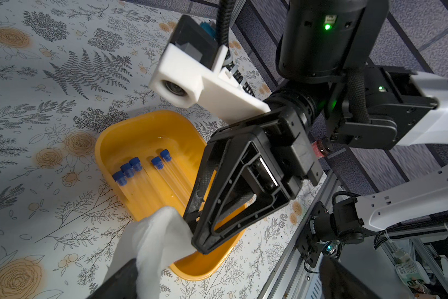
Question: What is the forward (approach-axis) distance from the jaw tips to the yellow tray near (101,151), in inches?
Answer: The yellow tray near (101,151) is 6.4in ahead.

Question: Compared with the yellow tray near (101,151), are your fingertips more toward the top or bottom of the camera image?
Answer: The fingertips are nearer the bottom of the camera image than the yellow tray near (101,151).

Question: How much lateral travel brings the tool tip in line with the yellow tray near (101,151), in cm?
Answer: It's 17.2cm to the left.

